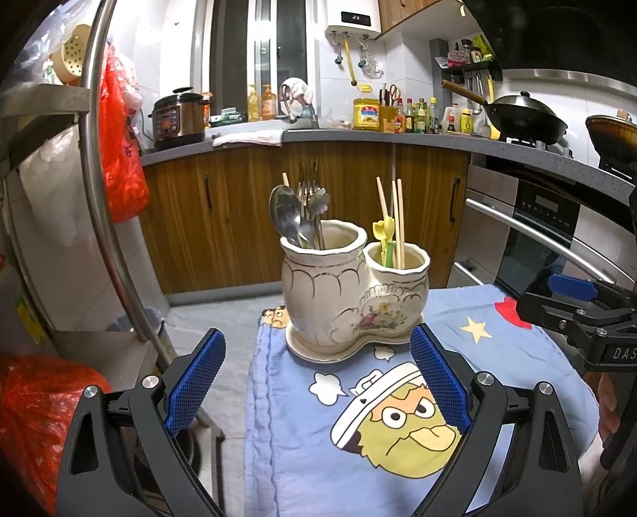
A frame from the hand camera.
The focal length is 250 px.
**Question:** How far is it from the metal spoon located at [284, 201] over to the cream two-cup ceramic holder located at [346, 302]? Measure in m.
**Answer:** That's roughly 0.111m.

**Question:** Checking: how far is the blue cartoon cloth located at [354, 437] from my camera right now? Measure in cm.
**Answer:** I'd say 19.3cm.

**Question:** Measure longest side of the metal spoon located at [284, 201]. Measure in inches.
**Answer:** That's around 2.0in.

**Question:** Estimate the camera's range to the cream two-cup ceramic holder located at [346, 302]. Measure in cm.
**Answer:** The cream two-cup ceramic holder located at [346, 302] sits about 22.9cm away.

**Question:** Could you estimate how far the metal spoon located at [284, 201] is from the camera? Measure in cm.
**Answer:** It's about 22.4cm away.

